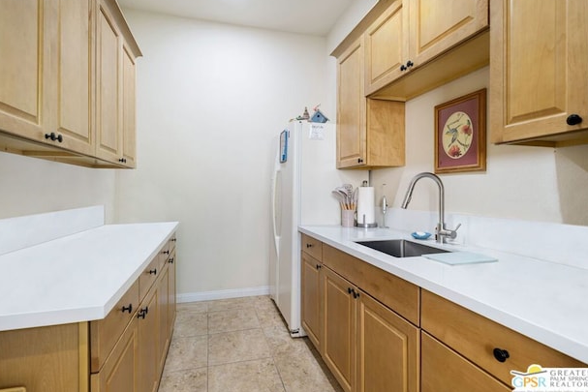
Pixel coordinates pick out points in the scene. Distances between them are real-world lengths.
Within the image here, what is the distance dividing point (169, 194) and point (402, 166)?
2.30 m

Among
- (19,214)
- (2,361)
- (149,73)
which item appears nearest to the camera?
(2,361)

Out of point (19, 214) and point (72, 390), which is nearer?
point (72, 390)

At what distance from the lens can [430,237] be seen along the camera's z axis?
1744mm

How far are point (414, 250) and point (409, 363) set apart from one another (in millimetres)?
782

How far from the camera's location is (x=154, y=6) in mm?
2775

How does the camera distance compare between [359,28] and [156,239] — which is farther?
[359,28]

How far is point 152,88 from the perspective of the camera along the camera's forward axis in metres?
2.90

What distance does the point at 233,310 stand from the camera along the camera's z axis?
9.38 ft

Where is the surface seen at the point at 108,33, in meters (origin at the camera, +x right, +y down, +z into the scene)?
(-1.15, -1.01, 1.71)

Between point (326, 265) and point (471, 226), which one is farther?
point (326, 265)

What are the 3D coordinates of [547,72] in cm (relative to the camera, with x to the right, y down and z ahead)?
(84, -41, 95)

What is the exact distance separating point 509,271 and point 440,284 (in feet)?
1.16

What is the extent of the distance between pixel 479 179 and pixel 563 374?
114 cm

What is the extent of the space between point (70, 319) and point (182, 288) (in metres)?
2.49

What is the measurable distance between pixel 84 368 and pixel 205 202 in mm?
2413

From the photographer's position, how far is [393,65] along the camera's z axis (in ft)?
5.67

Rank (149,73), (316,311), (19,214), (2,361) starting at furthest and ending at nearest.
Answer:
(149,73) → (316,311) → (19,214) → (2,361)

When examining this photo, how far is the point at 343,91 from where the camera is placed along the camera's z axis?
2.37m

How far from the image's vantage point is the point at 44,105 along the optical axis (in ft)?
3.46

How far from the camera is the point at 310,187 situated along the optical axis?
237 centimetres

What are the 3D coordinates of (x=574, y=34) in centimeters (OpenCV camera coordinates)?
(86, -50, 87)

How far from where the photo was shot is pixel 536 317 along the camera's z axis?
668 millimetres
